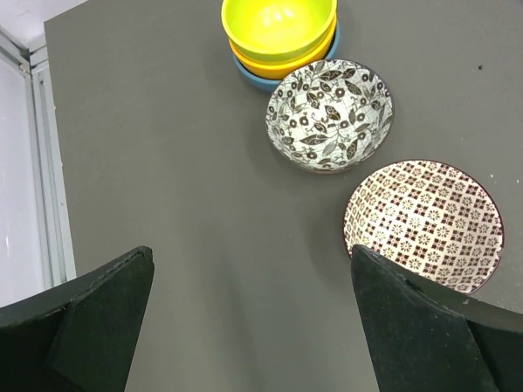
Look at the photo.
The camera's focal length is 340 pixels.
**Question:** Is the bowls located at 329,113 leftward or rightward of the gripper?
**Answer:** right

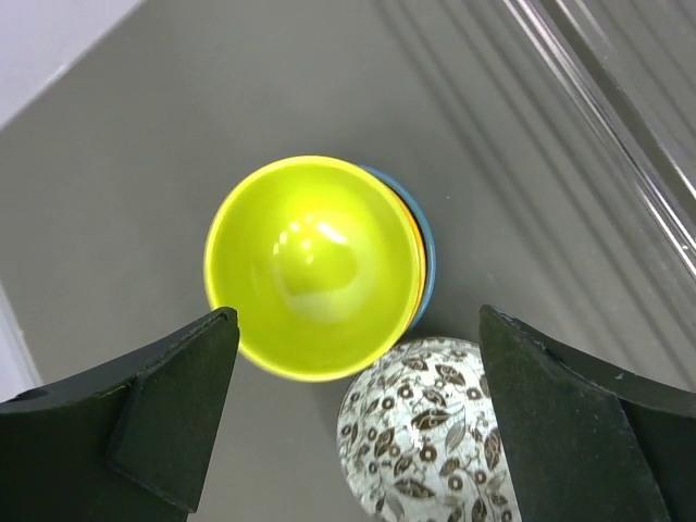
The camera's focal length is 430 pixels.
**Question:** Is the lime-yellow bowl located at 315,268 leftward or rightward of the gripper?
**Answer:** left

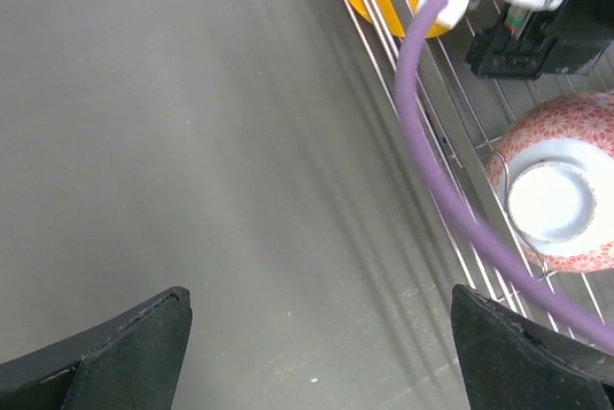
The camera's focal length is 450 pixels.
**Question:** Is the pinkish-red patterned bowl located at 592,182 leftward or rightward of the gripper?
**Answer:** right

